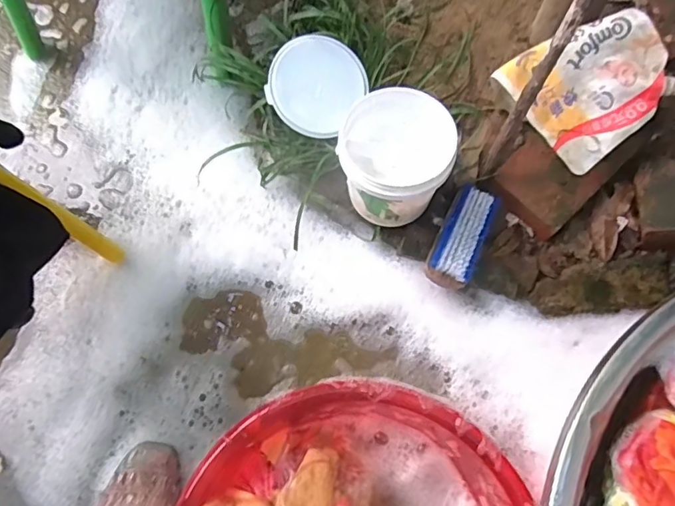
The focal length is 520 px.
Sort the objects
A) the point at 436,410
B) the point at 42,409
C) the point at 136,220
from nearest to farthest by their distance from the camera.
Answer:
the point at 436,410 < the point at 42,409 < the point at 136,220

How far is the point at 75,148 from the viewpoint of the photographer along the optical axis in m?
0.741

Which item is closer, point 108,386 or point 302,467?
point 302,467

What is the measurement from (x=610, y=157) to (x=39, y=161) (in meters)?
0.763

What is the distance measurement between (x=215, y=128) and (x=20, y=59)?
337 mm

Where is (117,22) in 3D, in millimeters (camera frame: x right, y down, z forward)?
(-342, -359, 808)

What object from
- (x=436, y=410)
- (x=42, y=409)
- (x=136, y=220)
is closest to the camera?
(x=436, y=410)

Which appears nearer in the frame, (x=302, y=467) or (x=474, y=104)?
(x=302, y=467)

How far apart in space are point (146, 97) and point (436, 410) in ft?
1.959

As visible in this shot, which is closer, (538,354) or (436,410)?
(436,410)

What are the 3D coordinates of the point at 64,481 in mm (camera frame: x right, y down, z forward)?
(-315, 264, 601)

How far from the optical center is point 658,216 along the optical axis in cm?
62.7

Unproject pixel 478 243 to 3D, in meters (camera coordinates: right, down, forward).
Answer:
(0.170, -0.012, 0.625)

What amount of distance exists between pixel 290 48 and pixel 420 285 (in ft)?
1.102

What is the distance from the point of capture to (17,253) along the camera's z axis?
45.1 centimetres

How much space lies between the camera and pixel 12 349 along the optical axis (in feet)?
2.144

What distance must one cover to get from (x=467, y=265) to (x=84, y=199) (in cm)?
52.0

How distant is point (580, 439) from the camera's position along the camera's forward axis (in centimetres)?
46.7

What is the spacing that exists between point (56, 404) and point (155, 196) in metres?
0.289

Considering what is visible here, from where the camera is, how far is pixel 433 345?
2.118 feet

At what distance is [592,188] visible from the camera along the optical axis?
651 mm

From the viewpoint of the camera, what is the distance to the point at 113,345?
2.128 ft

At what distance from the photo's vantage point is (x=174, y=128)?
74.5 cm
